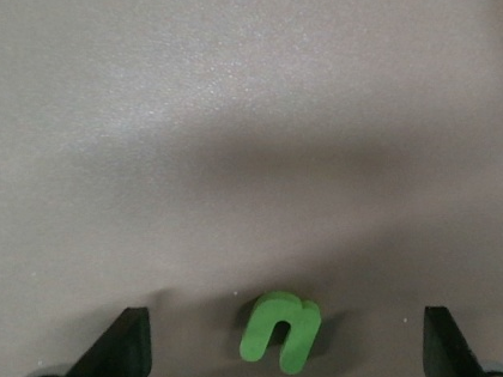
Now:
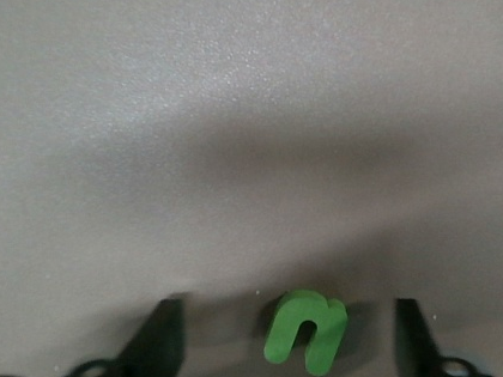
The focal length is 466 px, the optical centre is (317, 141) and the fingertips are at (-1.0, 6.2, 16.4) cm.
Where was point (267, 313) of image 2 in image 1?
[244, 313]
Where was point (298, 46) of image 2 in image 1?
[279, 58]
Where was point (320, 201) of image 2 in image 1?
[298, 207]
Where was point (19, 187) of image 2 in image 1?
[9, 188]
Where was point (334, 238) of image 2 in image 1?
[312, 242]
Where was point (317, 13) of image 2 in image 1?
[298, 28]
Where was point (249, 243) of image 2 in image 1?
[228, 246]
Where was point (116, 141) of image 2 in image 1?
[103, 146]
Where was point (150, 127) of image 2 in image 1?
[136, 133]
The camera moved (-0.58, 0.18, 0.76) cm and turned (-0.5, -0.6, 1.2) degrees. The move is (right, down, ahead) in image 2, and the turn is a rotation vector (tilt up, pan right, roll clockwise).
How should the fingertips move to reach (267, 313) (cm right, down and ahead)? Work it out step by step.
In image 1: (244, 313)
Lens distortion: small
Without the rotation = (244, 313) rotated by (0.5, 0.6, -1.2) degrees = (253, 310)
Shift in x = 253 - 267 = -14 px
Pixels from centre = 253 - 317 = -64 px
Depth = (focal length × move right - pixels from centre × move ahead) / shift = (466 × (-0.58) - (-64) × 0.76) / (-14) = (-270.28 - (-48.64)) / (-14) = -221.64 / (-14) = 15.8 cm
Right of the camera = (x - centre x) × depth / focal length = (267 - 317) × 15.8 / 466 = -1.7 cm
Down from the camera = (y - centre y) × depth / focal length = (313 - 141) × 15.8 / 466 = 5.8 cm
From the fingertips = (right, down, depth) - fingertips = (-1.7, 5.8, 15.8) - (-1.0, 6.2, 16.4) = (-0.7, -0.4, -0.6) cm
Between the fingers? yes
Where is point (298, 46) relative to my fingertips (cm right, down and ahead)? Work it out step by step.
In image 1: (279, 58)
Lens distortion: small
Without the rotation = (279, 58) rotated by (0.5, 0.6, -1.2) degrees = (282, 55)
Shift in x = 282 - 298 = -16 px
Pixels from centre = 282 - 317 = -35 px
Depth = (focal length × move right - pixels from centre × move ahead) / shift = (466 × (-0.58) - (-35) × 0.76) / (-16) = (-270.28 - (-26.6)) / (-16) = -243.68 / (-16) = 15.2 cm
Right of the camera = (x - centre x) × depth / focal length = (298 - 317) × 15.2 / 466 = -0.6 cm
Down from the camera = (y - centre y) × depth / focal length = (46 - 141) × 15.2 / 466 = -3.1 cm
From the fingertips = (right, down, depth) - fingertips = (-0.6, -3.1, 15.2) - (-1.0, 6.2, 16.4) = (0.4, -9.3, -1.2) cm
Between the fingers? no
